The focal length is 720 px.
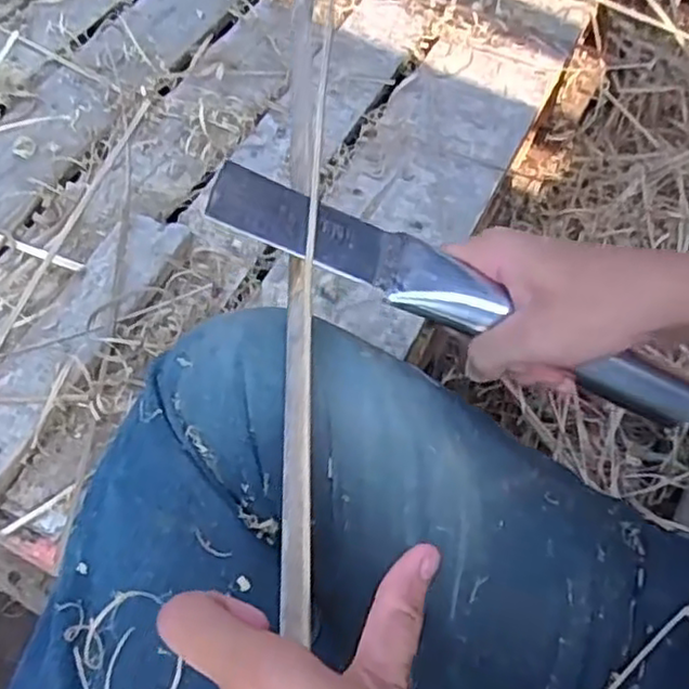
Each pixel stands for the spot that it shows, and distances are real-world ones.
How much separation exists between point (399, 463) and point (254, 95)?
1.398 ft

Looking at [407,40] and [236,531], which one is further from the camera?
[407,40]

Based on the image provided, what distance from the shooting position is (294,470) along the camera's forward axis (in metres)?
0.298

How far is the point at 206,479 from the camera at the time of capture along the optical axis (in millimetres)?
320

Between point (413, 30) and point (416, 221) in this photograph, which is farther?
point (413, 30)

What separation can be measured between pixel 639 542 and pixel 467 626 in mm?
122

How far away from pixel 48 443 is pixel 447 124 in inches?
16.78

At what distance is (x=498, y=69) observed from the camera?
0.685m

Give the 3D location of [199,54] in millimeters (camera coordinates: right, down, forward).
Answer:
(-135, -269, 658)

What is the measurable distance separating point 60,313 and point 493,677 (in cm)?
35.2

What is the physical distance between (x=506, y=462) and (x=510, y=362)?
2.38 inches

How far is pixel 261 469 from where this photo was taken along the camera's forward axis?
0.326 meters

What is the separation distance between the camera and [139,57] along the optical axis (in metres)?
0.652

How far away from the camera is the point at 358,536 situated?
33.3 centimetres

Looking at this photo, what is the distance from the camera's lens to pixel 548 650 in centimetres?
35.8

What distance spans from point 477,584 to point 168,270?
30.0cm

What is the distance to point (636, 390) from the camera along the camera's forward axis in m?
0.391

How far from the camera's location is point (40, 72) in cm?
64.4

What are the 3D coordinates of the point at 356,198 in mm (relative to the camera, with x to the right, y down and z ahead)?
(10, -118, 584)

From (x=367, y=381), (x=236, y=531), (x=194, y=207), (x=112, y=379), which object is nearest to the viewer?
(x=236, y=531)

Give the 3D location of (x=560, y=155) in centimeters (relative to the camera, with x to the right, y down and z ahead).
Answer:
(23.2, -20.4, 78.9)

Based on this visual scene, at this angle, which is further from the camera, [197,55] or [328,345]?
[197,55]

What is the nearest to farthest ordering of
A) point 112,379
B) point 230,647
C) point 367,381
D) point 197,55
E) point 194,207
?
1. point 230,647
2. point 367,381
3. point 112,379
4. point 194,207
5. point 197,55
